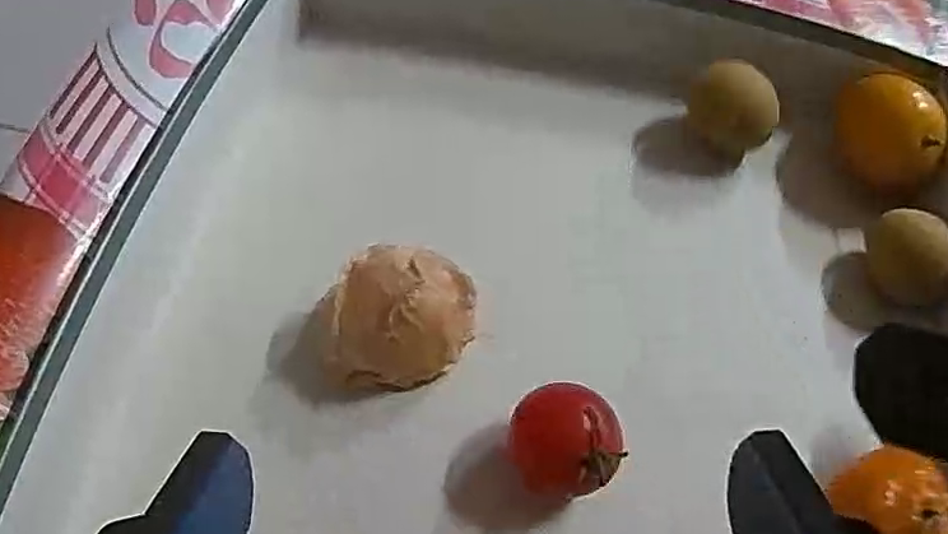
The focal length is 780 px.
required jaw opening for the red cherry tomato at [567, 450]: 2.2 centimetres
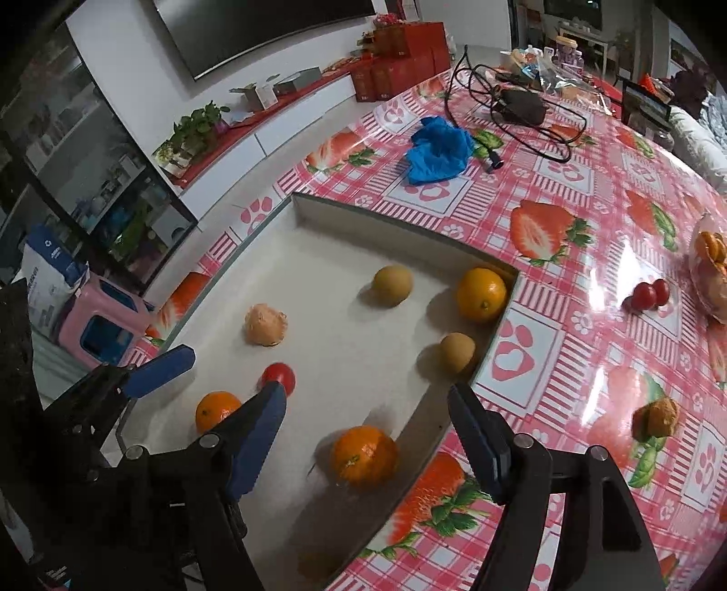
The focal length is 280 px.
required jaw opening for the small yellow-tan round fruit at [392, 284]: 2.9 centimetres
